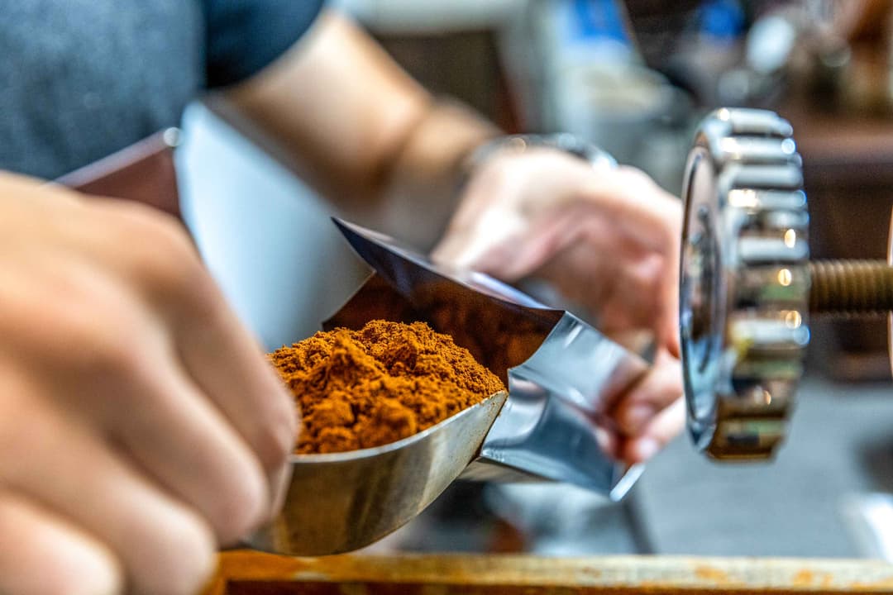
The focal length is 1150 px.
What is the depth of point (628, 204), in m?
0.55
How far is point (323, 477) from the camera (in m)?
0.35
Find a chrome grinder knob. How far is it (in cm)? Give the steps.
Location: (744, 283)
Endpoints: (738, 457), (747, 109)
Span in pixels = √((747 − 738)² + (457 − 109)²) = 348 px
Actual span ≈ 11.5 cm
Depth = focal length × actual span / span in pixels = 1150 × 11.5 / 348 = 38.0 cm
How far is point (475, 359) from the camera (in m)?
0.38
